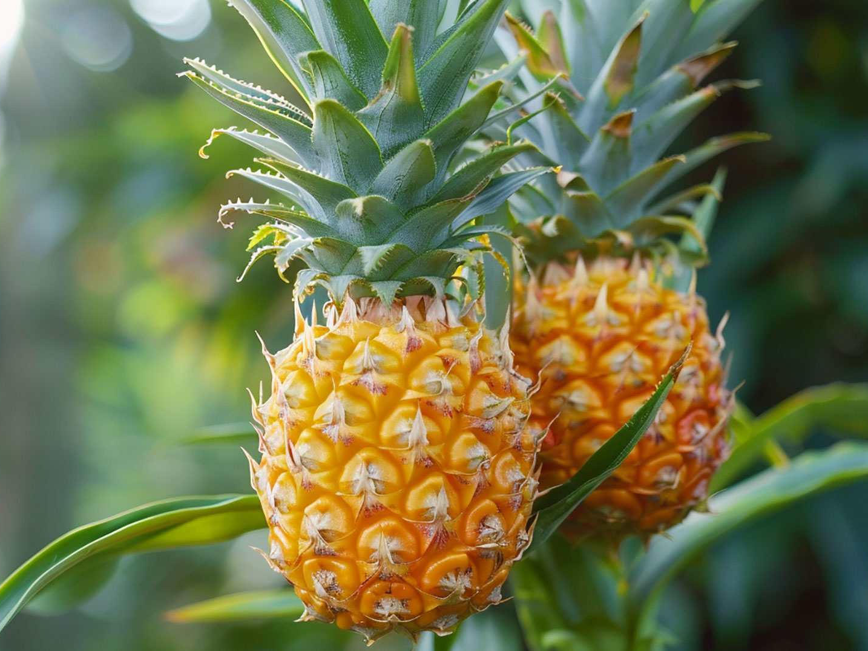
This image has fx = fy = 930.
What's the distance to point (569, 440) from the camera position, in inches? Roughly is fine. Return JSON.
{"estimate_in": 16}
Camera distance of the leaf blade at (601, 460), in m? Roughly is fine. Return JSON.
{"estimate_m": 0.37}
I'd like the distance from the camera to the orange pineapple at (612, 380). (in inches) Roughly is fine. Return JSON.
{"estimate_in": 17}
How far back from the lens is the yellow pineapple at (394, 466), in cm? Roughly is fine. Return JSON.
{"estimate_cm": 36}
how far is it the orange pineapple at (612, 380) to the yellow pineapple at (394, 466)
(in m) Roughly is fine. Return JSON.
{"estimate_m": 0.12}
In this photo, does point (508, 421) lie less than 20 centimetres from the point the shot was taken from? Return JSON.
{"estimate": false}
